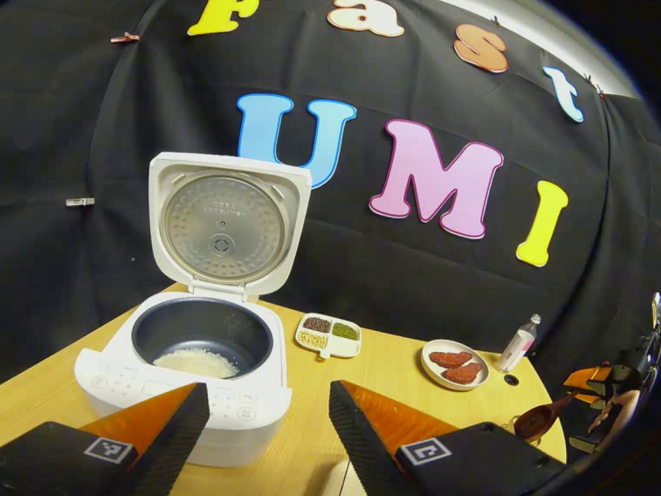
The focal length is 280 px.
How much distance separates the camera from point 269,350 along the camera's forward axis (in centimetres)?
34.4

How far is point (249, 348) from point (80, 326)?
31.03 inches

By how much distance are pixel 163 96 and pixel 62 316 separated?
919mm

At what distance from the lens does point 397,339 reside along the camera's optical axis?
2.402 feet

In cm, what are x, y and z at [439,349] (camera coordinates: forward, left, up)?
(68.1, -31.4, -30.3)

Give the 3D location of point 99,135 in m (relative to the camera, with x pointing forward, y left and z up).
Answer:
(0.606, 0.719, 0.443)

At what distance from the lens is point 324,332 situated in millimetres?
669

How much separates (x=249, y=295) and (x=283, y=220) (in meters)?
0.17

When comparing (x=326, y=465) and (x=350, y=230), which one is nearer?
(x=326, y=465)

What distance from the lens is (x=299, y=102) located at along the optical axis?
67.2cm

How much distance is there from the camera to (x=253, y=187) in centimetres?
36.9

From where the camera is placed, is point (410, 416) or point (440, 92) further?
point (440, 92)

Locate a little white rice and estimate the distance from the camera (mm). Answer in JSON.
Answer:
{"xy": [195, 363], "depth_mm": 386}

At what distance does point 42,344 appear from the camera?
1.619 ft

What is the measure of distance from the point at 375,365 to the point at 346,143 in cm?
62.7

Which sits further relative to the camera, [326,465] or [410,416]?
[326,465]

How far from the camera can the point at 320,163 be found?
71.4cm

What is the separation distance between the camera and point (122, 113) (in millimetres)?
628
